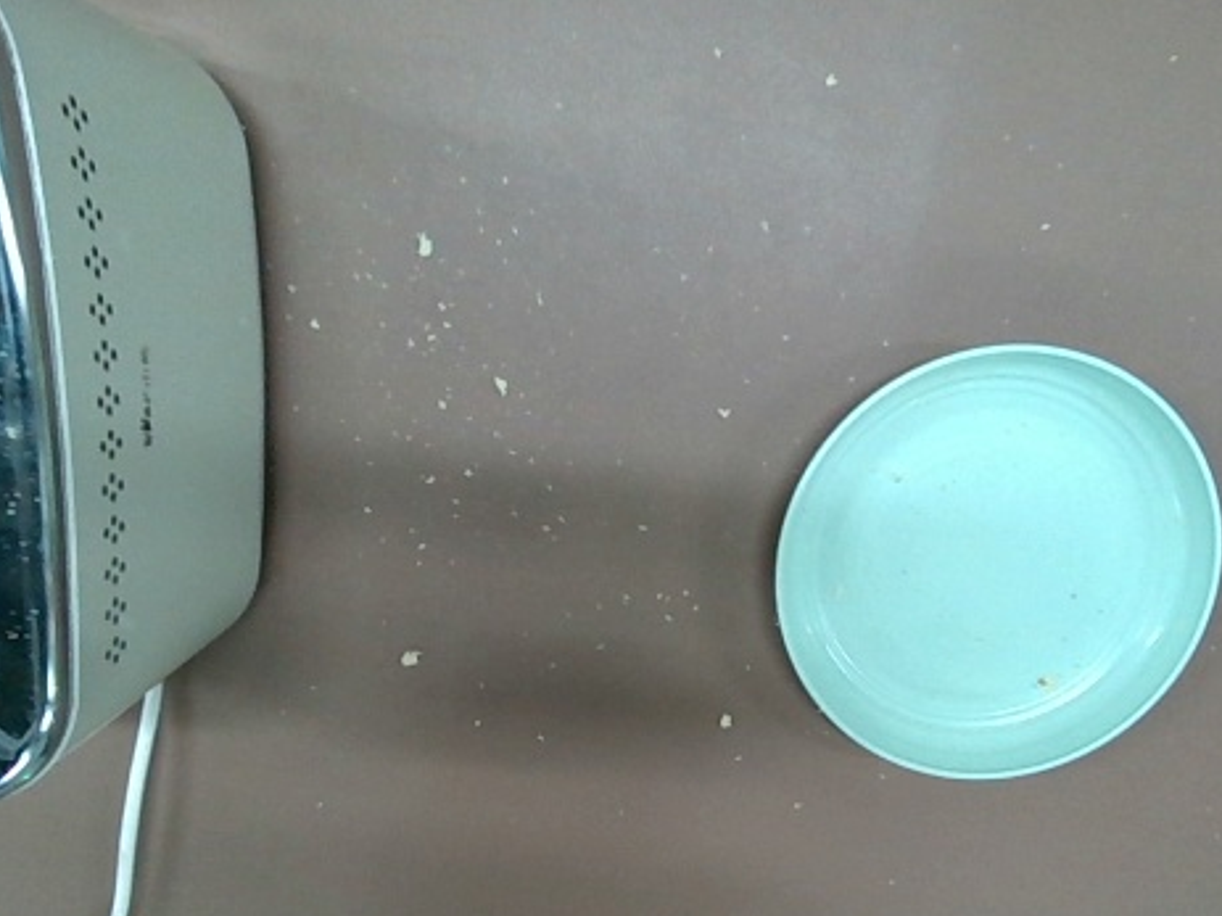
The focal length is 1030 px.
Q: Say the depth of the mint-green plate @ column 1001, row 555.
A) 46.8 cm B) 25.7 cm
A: A
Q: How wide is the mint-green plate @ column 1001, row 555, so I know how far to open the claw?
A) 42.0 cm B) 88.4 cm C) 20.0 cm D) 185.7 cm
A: C
